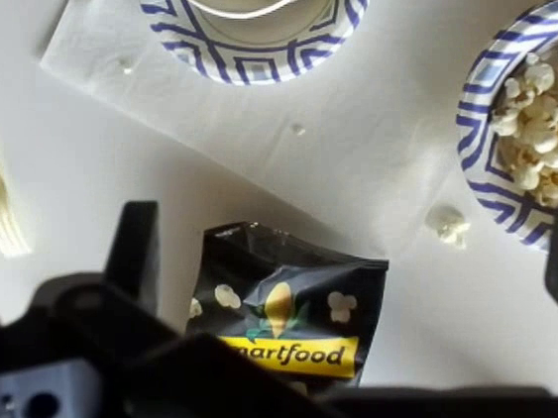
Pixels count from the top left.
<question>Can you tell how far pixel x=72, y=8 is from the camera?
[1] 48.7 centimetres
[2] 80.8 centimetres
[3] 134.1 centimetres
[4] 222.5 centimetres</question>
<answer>[1]</answer>
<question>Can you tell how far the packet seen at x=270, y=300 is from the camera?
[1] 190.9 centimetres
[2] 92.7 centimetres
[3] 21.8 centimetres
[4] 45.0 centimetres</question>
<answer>[4]</answer>
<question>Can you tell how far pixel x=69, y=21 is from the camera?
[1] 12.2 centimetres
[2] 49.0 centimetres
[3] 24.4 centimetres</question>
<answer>[2]</answer>
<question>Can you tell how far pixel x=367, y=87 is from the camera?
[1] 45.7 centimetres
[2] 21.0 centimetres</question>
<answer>[1]</answer>
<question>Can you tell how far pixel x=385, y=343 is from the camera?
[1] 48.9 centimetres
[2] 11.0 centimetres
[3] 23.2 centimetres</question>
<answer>[1]</answer>
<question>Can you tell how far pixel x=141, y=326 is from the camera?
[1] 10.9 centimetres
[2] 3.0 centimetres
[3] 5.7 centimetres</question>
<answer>[1]</answer>
